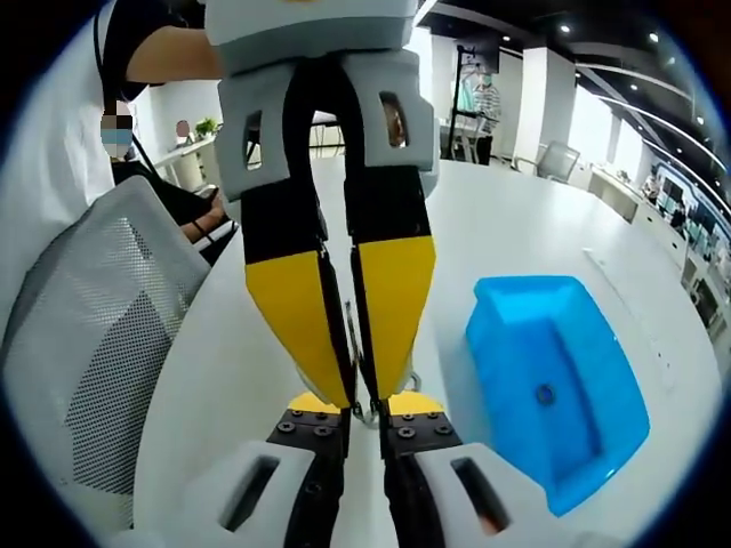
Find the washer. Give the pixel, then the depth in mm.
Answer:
(546, 395), 134 mm

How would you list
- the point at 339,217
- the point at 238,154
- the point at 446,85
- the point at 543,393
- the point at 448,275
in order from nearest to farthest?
the point at 238,154 < the point at 543,393 < the point at 448,275 < the point at 339,217 < the point at 446,85

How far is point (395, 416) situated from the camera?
0.265 ft

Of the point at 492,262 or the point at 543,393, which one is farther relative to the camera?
the point at 492,262

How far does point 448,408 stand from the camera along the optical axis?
5.55 inches

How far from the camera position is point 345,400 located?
0.204 ft

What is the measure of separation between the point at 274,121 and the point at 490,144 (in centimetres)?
272.8

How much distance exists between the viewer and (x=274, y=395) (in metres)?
0.15

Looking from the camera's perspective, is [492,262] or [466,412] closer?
[466,412]

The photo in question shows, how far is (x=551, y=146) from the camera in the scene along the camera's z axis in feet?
5.39

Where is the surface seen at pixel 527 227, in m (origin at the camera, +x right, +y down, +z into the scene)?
(0.266, -0.086, 0.331)

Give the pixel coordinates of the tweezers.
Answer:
[351,331]

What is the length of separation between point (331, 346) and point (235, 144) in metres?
0.07

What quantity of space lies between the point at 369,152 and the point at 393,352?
0.06 m

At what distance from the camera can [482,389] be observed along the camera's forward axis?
0.486 ft

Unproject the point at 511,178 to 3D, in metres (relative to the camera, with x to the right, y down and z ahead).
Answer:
(0.406, -0.284, 0.549)

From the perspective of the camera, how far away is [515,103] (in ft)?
8.92

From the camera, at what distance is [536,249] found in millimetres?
285

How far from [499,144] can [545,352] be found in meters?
4.55

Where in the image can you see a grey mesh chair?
(104, 331)
